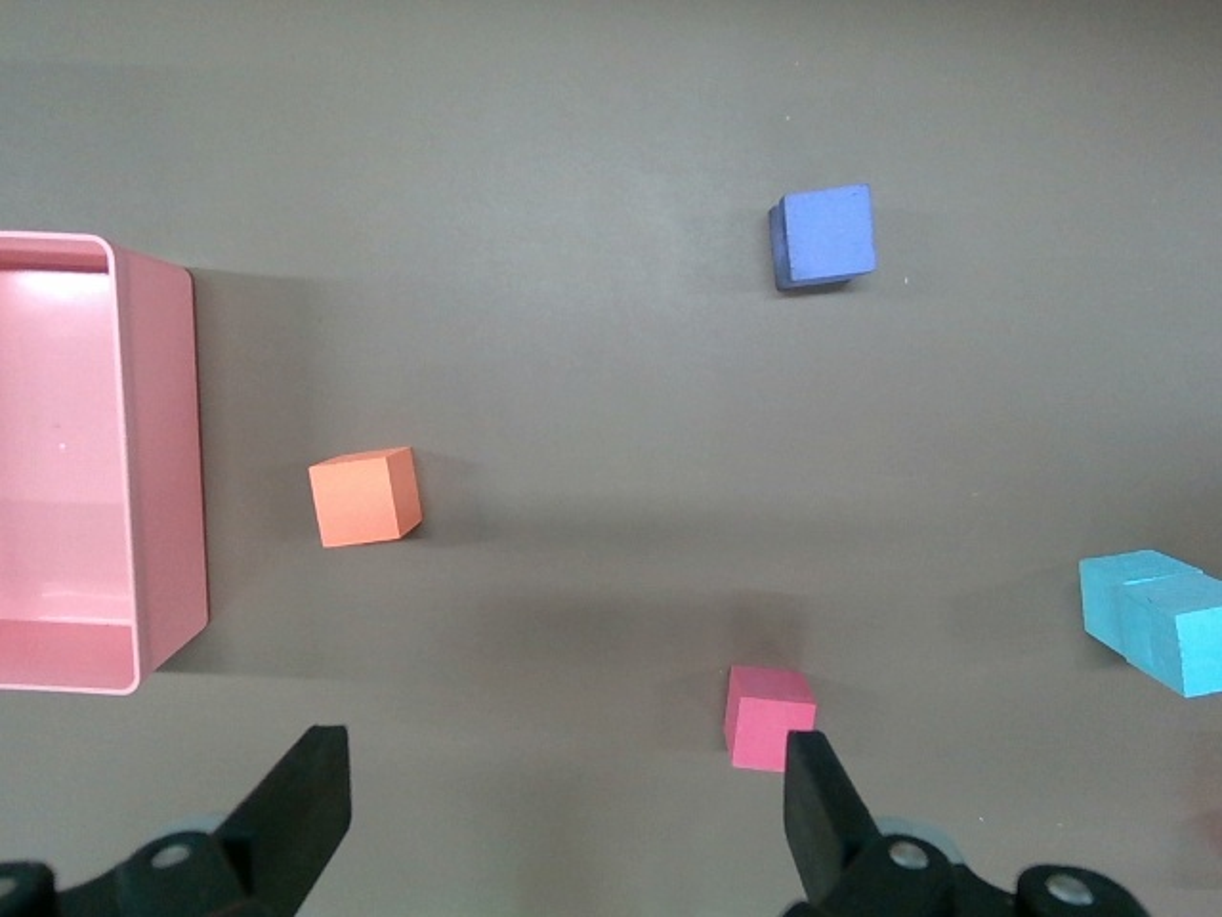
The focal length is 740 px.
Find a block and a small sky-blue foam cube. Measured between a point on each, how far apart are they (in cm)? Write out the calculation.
Block: pixel (367, 495), depth ≈ 54.3 cm
Small sky-blue foam cube: pixel (821, 228), depth ≈ 50.5 cm
Gap in the image plane ≈ 37.2 cm
Depth gap = 54.3 − 50.5 = 3.8 cm
Distance = √(gap in the image plane² + depth gap²) = √(37.2² + 3.8²) = 37.4 cm
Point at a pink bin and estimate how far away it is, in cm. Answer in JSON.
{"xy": [104, 583], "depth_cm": 62.5}
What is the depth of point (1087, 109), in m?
0.541
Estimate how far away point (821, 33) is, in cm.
54.0
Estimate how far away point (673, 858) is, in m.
0.649
